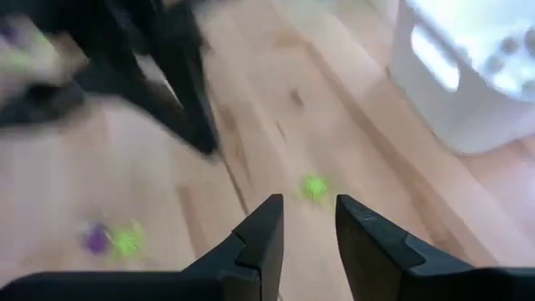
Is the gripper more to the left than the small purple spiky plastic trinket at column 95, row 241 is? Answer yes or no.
No
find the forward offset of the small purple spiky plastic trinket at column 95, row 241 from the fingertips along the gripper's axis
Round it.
9 cm from the fingertips.
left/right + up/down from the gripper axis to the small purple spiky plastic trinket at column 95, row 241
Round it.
Go 16 cm to the left and 8 cm down.
